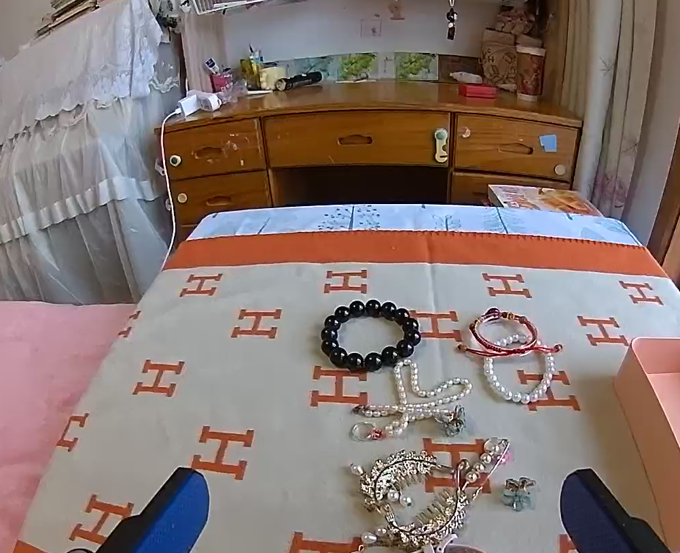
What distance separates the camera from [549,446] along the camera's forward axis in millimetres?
260

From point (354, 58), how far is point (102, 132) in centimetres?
90.2

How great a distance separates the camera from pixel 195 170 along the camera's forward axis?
1170 millimetres

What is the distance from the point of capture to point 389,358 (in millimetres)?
342

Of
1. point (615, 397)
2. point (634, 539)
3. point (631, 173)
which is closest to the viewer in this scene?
point (634, 539)

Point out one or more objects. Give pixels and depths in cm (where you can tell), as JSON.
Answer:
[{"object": "wooden desk", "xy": [369, 145], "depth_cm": 107.1}, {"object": "black bead bracelet", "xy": [371, 333]}, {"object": "orange-and-cream blanket", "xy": [247, 410], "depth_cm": 32.0}]

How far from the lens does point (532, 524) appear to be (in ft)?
0.70

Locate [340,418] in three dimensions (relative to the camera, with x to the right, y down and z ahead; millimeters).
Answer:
(0, 107, 305)

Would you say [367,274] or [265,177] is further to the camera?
[265,177]

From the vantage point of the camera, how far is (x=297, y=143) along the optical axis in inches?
43.30

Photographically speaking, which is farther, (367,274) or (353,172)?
(353,172)

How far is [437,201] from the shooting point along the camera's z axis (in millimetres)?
1159

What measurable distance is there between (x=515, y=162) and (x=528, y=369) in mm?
838

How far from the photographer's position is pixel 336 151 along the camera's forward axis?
3.596ft

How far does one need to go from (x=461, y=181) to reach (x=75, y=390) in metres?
1.00

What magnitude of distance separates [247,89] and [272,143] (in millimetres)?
423

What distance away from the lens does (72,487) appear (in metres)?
0.26

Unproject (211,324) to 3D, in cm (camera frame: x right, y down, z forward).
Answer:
(-13.4, 4.6, 41.9)
